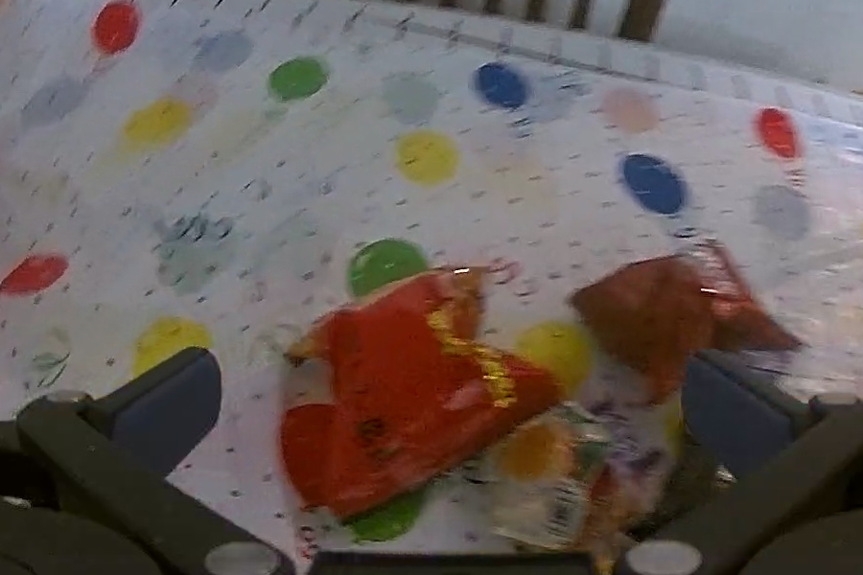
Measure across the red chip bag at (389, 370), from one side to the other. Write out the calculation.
Actual size ≈ 7.5 cm
Edge pixels: (355, 307), (444, 469)
Size in the image = √((444 - 355)² + (469 - 307)²) = 185 px
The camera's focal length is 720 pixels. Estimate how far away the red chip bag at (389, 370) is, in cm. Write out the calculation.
Depth = focal length × actual size / size in the image = 720 × 7.5 / 185 = 29.2 cm
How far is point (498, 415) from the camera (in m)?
0.277
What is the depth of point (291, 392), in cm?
30.6
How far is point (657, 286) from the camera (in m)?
0.323
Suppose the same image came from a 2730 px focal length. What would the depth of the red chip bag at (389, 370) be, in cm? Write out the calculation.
Depth = focal length × actual size / size in the image = 2730 × 7.5 / 185 = 110.7 cm
